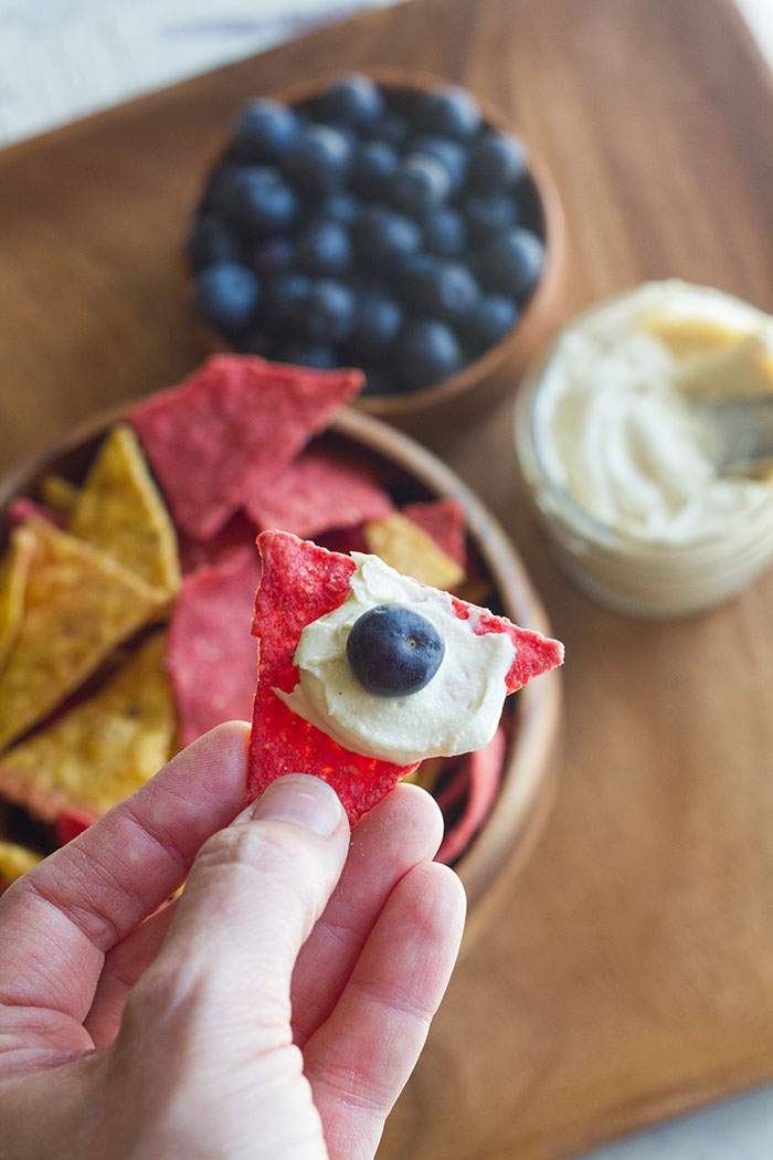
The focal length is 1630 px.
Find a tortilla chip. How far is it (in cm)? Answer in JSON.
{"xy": [278, 639], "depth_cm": 31.3}
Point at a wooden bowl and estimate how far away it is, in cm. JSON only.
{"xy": [531, 318], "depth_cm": 45.4}
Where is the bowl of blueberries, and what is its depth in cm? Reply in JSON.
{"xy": [381, 240], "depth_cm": 46.2}
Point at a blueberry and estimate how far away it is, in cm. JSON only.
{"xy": [394, 650], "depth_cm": 29.6}
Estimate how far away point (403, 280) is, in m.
0.466
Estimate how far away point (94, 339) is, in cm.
49.6
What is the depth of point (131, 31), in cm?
59.9
